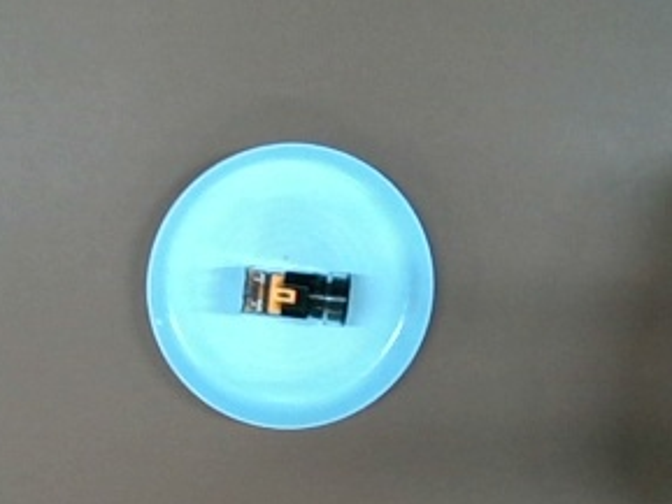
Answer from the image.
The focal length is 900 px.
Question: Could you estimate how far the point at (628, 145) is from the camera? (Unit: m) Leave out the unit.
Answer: 0.626

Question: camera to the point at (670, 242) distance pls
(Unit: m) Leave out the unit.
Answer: 0.634

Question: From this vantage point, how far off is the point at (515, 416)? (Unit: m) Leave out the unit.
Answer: 0.629

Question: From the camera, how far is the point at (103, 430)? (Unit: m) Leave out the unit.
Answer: 0.594

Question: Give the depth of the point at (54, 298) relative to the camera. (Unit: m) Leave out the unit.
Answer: 0.585

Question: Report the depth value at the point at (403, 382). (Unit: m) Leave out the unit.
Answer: 0.618

